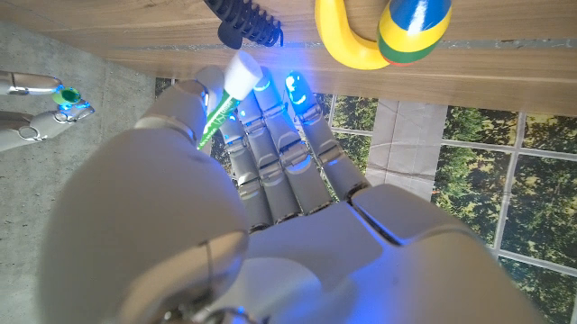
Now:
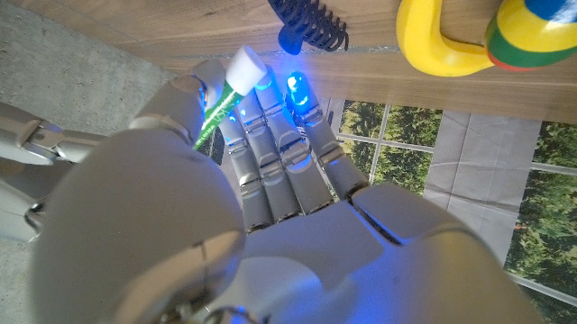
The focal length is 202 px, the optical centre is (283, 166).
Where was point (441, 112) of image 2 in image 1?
[376, 100]
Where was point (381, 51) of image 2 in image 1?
[316, 47]
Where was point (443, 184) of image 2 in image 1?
[380, 163]
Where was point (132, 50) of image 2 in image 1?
[66, 39]
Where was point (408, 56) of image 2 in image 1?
[331, 52]
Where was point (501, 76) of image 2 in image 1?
[408, 68]
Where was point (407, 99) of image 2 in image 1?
[350, 89]
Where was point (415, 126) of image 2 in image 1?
[357, 113]
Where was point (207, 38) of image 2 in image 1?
[152, 29]
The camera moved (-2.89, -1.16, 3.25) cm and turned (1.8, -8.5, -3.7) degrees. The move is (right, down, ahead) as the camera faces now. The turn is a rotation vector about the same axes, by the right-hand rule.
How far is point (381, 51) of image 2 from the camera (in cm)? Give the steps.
Same point in image 1: (316, 47)
Lens distortion: small, but non-square pixels can throw off triangulation
Depth: about 29.2 cm
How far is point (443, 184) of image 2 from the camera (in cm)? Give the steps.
Same point in image 1: (380, 163)
Lens distortion: small
Without the rotation = (380, 163) rotated by (-1.8, 8.5, 3.7) degrees = (420, 177)
Disparity in x = 420 - 443 = -23 px
Pixels from centre = 420 - 283 = 137 px
Depth = (focal length * move right - pixels from centre * move ahead) / disparity = (202 * (-2.89) - 137 * 3.25) / (-23) = (-583.78 - 445.25) / (-23) = -1029.03 / (-23) = 44.7 cm
